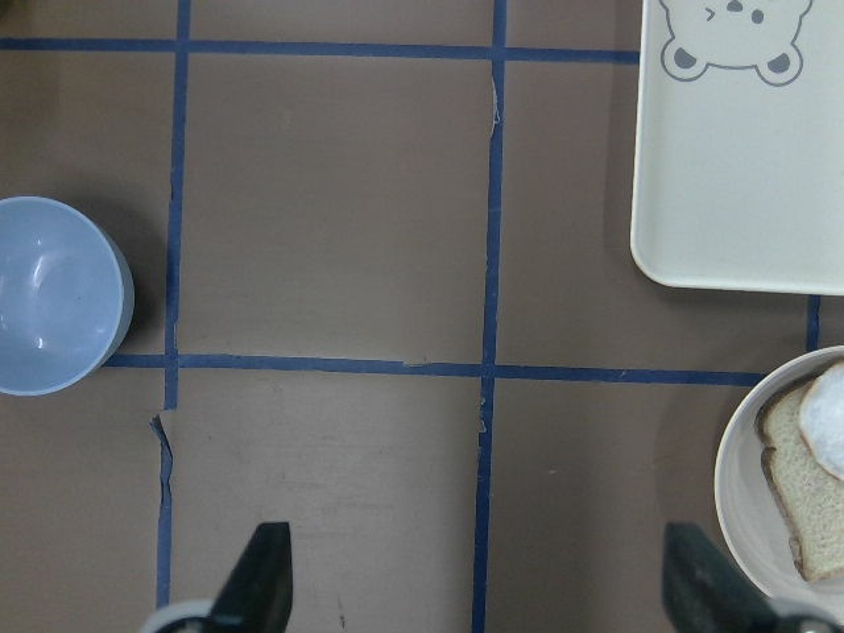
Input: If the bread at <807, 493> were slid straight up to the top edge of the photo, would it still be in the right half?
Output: Yes
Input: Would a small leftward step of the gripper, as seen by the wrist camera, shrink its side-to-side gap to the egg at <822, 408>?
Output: No
